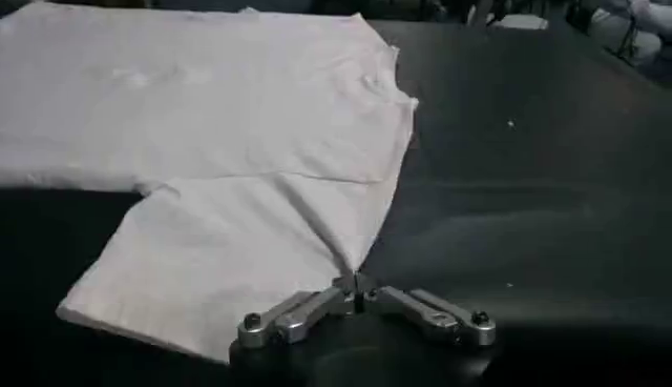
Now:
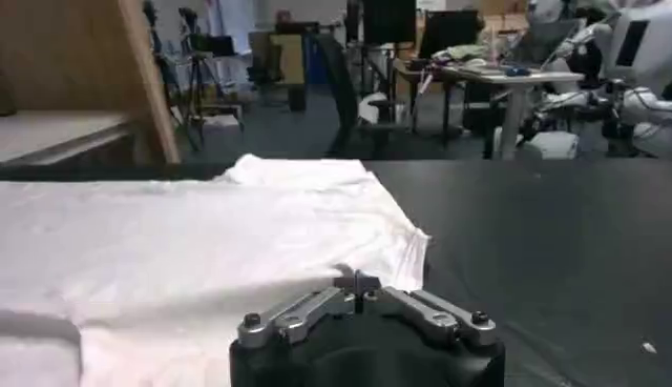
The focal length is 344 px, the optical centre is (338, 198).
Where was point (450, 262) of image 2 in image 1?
[414, 86]
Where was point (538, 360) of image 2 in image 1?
[454, 128]
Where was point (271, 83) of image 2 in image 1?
out of view
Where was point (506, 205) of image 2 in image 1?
[458, 57]
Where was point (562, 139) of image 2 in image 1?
[531, 21]
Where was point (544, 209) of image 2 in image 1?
[483, 61]
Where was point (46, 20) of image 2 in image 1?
out of view
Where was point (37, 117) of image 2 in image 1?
out of view
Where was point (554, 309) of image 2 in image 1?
[470, 110]
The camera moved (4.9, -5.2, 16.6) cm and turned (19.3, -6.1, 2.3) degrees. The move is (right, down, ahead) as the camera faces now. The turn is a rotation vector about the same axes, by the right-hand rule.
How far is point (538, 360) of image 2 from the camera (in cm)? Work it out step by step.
In image 1: (454, 128)
Lens distortion: small
Without the rotation = (454, 128) rotated by (-19.3, 6.1, -2.3) degrees = (494, 239)
Disparity in y = 239 − 360 = -121 px
Pixels from centre = 239 − 198 = 41 px
Depth = (focal length × move down − pixels from centre × move ahead) ÷ disparity = (344 × (-5.2) − 41 × 16.6) ÷ (-121) = (-1788.8 − 680.6) ÷ (-121) = -2469.4 ÷ (-121) = 20.4 cm
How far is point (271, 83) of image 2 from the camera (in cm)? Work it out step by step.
In image 1: out of view, so can't triangulate
Depth ≈ 634.6 cm
